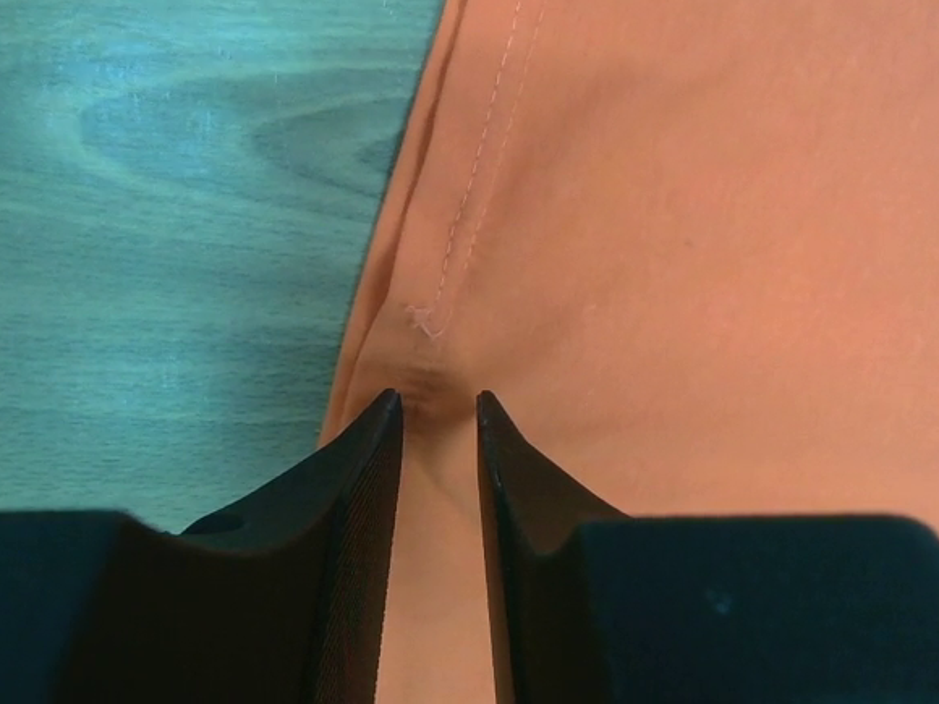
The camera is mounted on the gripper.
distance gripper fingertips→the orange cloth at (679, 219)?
About 77 mm.
